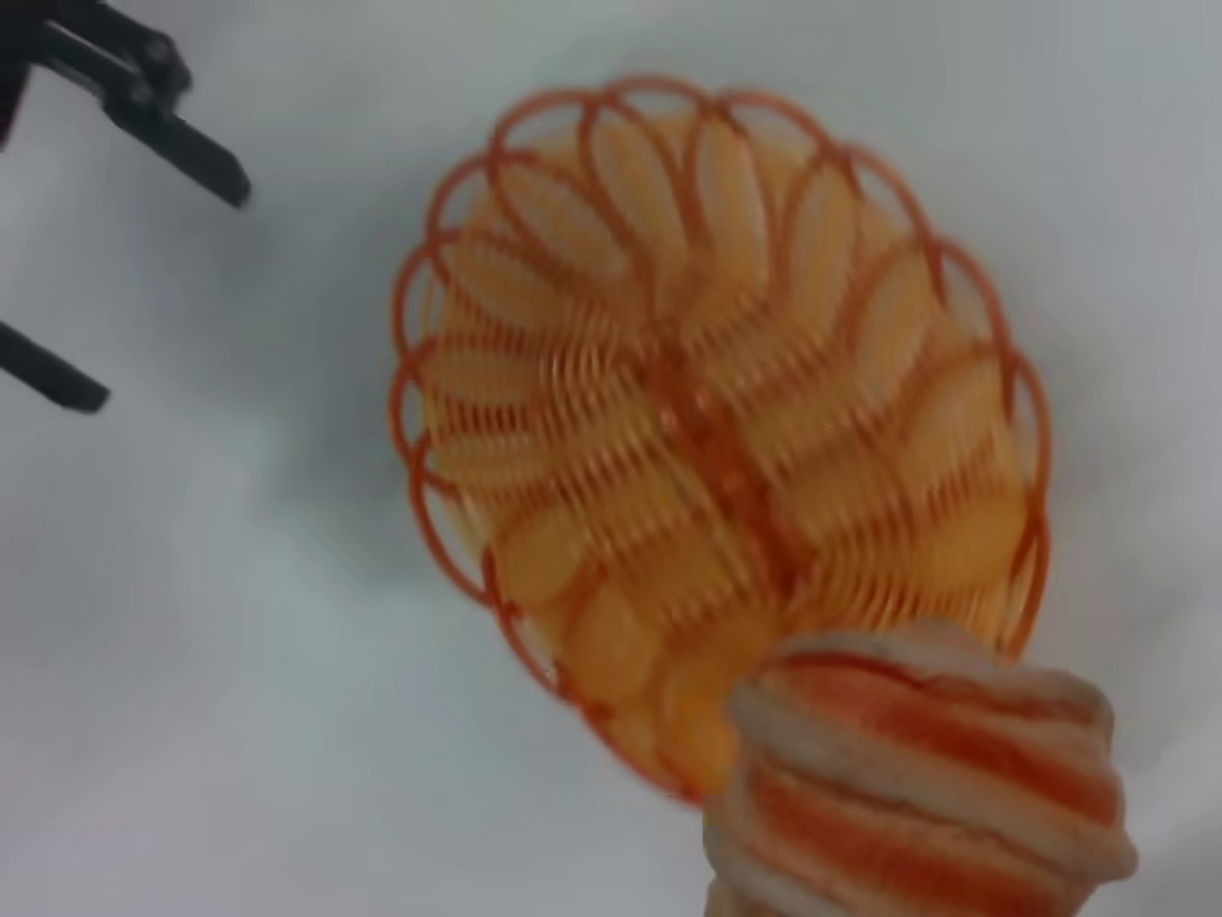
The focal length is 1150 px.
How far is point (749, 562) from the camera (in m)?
0.289
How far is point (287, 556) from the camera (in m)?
0.339
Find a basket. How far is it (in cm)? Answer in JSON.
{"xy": [718, 411], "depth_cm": 30.1}
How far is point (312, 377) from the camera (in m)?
0.348
